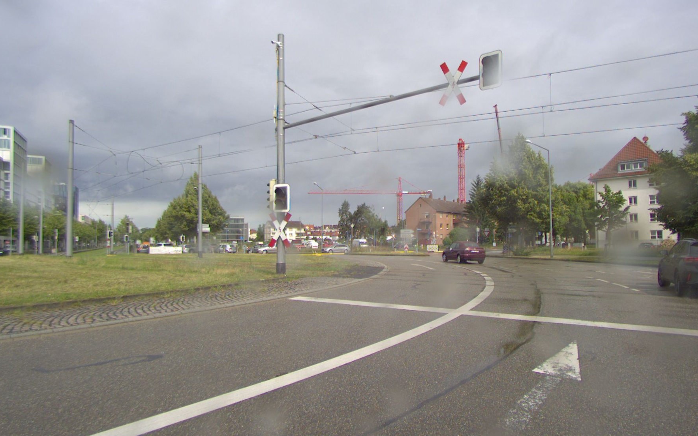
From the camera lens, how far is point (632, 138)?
67944 mm

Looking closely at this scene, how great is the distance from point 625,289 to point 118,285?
13.7m

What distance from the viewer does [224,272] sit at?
13.2 metres

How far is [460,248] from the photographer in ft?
81.0

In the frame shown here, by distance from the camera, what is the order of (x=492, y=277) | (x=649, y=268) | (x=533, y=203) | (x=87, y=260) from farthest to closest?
1. (x=533, y=203)
2. (x=87, y=260)
3. (x=492, y=277)
4. (x=649, y=268)

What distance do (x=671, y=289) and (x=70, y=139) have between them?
30447 millimetres

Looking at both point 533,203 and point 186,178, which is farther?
point 186,178

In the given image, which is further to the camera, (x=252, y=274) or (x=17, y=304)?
(x=252, y=274)

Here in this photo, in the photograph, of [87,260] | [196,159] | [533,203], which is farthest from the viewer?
[533,203]

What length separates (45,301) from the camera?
24.7 feet

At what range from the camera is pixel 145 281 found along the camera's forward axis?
422 inches

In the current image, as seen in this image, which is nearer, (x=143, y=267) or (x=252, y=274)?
(x=252, y=274)

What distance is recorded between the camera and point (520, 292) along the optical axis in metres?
10.5

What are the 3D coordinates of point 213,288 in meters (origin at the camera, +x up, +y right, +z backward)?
(-1.77, -3.56, -10.14)

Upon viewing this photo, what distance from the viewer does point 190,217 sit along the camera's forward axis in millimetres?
74525

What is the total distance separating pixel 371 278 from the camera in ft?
44.7

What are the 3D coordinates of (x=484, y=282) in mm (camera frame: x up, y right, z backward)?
(-1975, 4323, -12410)

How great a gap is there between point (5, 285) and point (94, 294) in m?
3.02

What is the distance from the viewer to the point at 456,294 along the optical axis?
32.9ft

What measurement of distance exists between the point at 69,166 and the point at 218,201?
173ft

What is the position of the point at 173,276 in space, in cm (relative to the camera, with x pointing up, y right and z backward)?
(-178, -559, -1232)

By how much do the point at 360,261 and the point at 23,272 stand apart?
550 inches

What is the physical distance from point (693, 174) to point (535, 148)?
19.1 meters
